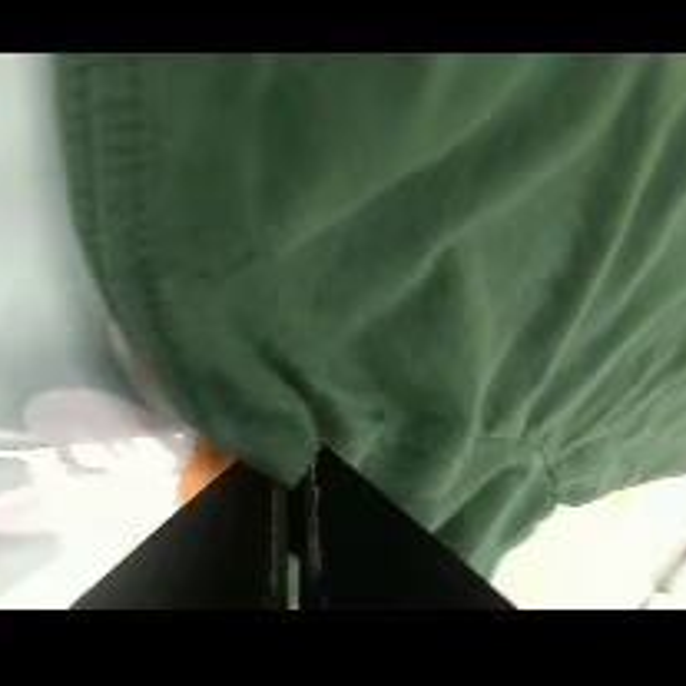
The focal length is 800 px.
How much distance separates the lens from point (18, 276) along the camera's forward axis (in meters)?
0.117

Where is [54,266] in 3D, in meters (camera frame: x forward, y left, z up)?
(0.119, 0.044, 0.012)

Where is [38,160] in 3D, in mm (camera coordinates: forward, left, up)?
(109, 43, 25)

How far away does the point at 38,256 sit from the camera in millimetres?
117

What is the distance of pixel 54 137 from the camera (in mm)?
109

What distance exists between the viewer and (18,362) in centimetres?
12.5

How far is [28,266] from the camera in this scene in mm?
117

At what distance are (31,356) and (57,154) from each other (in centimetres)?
3.4

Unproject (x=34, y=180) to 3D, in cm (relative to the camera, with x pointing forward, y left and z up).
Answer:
(11.1, 4.4, 2.3)

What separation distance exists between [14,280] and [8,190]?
0.014 metres

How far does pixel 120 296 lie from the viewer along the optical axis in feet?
0.426

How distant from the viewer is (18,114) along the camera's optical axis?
0.342 ft

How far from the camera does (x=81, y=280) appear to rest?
0.123m

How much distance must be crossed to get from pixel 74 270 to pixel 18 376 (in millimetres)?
20

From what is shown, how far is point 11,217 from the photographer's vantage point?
0.366ft
